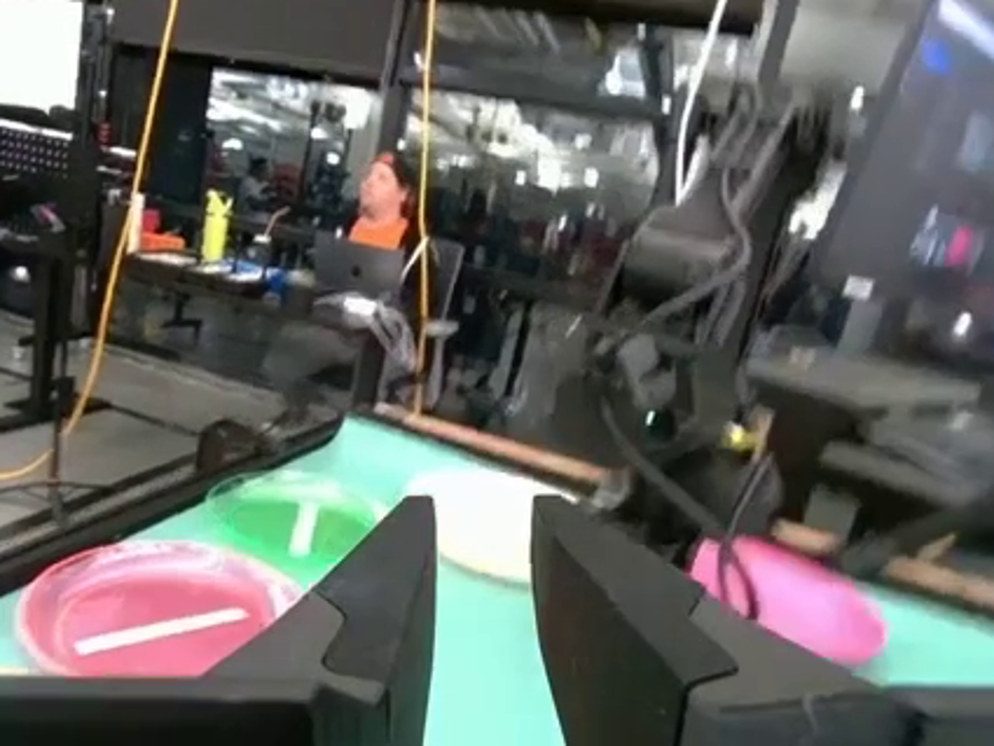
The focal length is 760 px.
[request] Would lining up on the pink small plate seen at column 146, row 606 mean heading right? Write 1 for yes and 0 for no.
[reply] 0
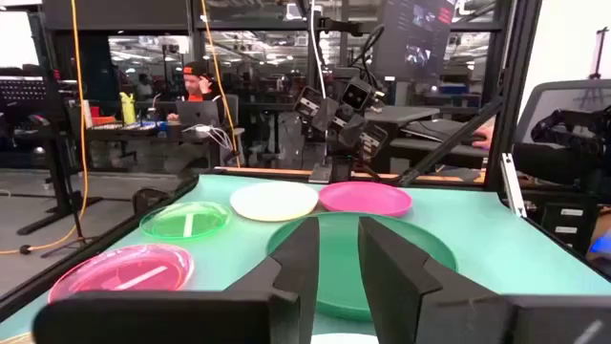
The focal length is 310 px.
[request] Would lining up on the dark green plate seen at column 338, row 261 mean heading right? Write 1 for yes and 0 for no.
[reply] 1
